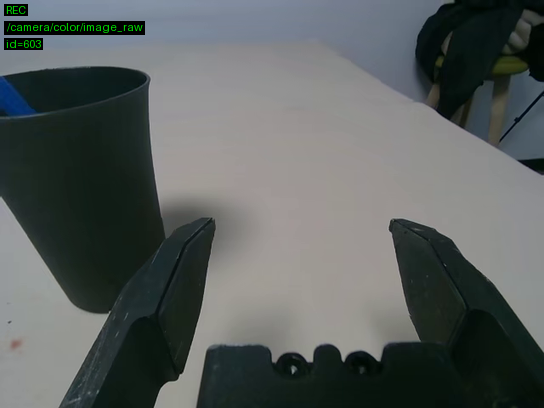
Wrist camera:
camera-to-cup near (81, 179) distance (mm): 134
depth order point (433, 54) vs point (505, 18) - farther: point (433, 54)
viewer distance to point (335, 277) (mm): 205
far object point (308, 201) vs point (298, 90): point (298, 90)
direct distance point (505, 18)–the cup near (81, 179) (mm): 1481
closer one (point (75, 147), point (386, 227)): point (75, 147)
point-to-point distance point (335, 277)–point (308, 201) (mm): 87
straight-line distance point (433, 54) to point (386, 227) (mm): 1372
